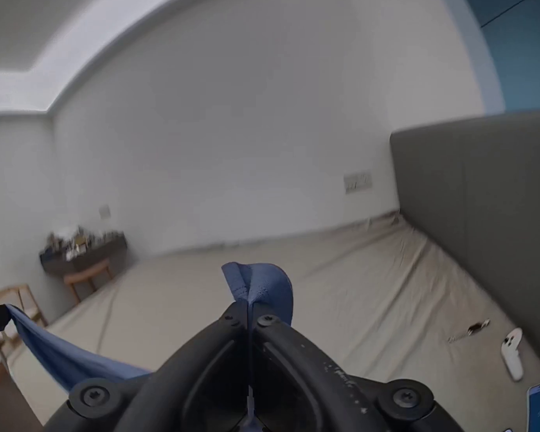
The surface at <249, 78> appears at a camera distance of 4.1 ft.
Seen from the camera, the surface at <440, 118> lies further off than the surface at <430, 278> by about 1.1 ft.
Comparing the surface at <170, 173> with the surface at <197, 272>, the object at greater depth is the surface at <170, 173>.
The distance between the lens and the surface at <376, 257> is 3.0 ft.
